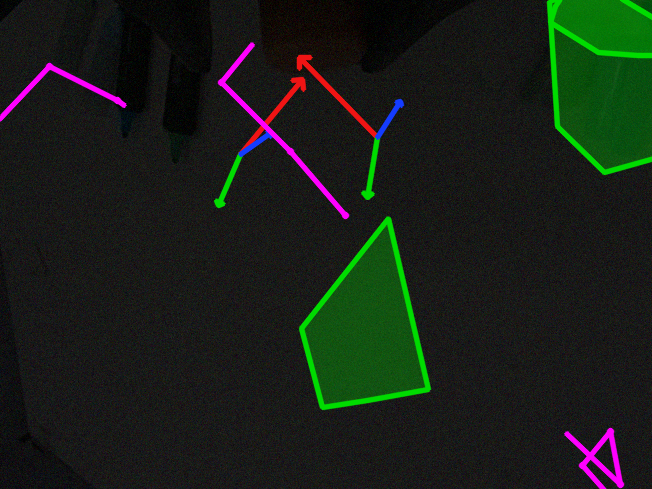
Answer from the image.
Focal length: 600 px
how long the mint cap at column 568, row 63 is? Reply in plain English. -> The actual length of the mint cap at column 568, row 63 is close to 4.2 cm.
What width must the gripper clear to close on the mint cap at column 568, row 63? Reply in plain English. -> A gripper closing on the mint cap at column 568, row 63 needs an opening of about 2.1 cm.
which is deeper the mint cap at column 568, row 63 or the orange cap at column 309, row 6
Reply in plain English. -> Ranking the mint cap at column 568, row 63 and the orange cap at column 309, row 6 by depth, the farther comes out as the mint cap.
